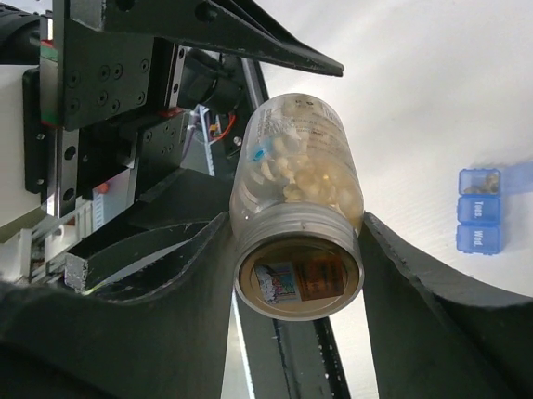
[request] Planning a pinch grasp on the blue pill box seen at <474, 238>: how wide is it (centimetres)?
[reply] 2.6
[request] i need the depth for the blue pill box seen at <474, 238>
Use centimetres.
[reply] 35.2
